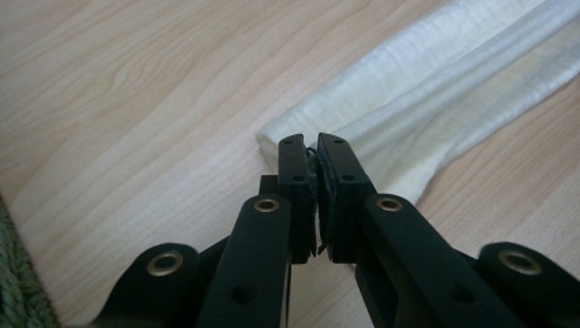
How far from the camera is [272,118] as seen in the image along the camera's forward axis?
0.525 ft

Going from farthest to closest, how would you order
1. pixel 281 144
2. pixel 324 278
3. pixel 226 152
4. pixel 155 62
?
pixel 155 62 → pixel 226 152 → pixel 324 278 → pixel 281 144

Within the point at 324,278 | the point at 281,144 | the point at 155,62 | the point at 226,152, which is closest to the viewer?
the point at 281,144

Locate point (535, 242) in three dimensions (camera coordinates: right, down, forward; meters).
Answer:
(0.108, 0.034, 0.129)

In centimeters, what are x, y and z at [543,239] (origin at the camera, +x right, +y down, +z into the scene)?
(11.2, 3.3, 13.0)

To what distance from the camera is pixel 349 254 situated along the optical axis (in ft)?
0.279

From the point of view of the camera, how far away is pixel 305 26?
0.187 m

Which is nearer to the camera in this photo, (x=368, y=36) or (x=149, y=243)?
(x=149, y=243)

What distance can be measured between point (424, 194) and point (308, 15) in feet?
0.434

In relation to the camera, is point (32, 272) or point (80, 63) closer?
point (32, 272)

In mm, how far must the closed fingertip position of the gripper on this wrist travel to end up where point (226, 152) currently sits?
59

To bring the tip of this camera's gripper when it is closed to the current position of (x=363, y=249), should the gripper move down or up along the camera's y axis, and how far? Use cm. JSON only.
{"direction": "down", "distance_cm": 2.1}

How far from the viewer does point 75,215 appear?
0.141m

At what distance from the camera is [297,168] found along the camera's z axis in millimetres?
88

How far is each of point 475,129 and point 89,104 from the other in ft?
0.692

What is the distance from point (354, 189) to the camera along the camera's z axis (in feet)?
0.263

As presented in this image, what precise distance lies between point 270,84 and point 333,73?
3.7 cm

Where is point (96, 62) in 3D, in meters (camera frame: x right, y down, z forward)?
(-0.119, -0.063, 0.180)

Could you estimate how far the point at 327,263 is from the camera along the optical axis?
12.9cm

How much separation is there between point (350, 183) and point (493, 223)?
9.5cm

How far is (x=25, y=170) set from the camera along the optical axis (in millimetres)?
152

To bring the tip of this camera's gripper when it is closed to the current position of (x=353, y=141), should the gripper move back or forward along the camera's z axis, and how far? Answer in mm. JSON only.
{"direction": "forward", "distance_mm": 36}

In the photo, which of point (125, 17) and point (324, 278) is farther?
point (125, 17)

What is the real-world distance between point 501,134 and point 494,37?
6.7 cm

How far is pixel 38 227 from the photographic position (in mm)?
139

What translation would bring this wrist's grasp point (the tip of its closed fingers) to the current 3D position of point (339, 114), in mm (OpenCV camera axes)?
(17, -29, 48)

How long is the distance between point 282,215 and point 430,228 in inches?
1.32
